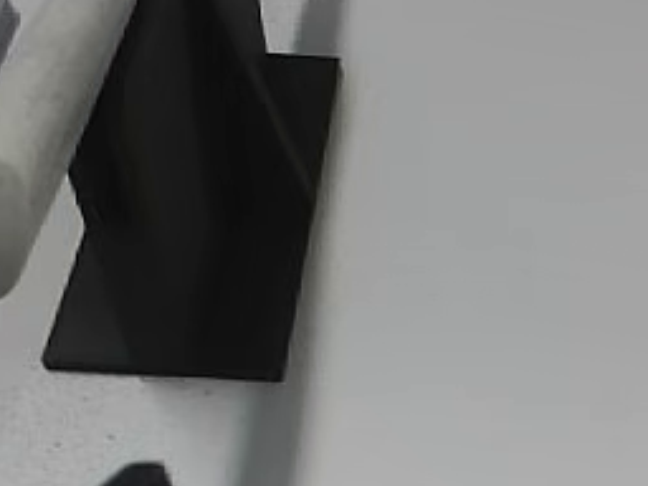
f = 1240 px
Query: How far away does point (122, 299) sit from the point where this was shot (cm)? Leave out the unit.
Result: 38.8
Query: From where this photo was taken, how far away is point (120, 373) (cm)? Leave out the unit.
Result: 42.2
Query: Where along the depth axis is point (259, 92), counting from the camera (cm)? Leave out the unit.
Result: 42.2
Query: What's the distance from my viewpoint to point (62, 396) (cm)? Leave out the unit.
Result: 41.8
